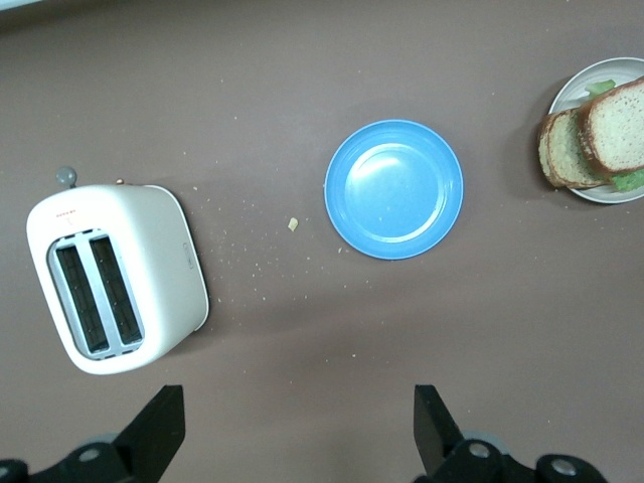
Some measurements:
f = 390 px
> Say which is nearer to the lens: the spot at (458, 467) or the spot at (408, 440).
In the comparison between the spot at (458, 467) and the spot at (408, 440), the closer to the camera is the spot at (458, 467).
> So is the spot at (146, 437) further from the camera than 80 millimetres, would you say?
yep
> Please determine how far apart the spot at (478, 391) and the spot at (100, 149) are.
A string stretched from the spot at (478, 391) to the spot at (100, 149) would measure 694 millimetres.
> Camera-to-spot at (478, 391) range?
The spot at (478, 391) is at a depth of 610 millimetres.
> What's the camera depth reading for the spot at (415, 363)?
The spot at (415, 363) sits 608 millimetres from the camera.
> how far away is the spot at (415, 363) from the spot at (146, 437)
Between the spot at (146, 437) and the spot at (415, 363), the distance is 542 millimetres.
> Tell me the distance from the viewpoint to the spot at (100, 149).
In camera coordinates, the spot at (100, 149) has a depth of 588 millimetres.
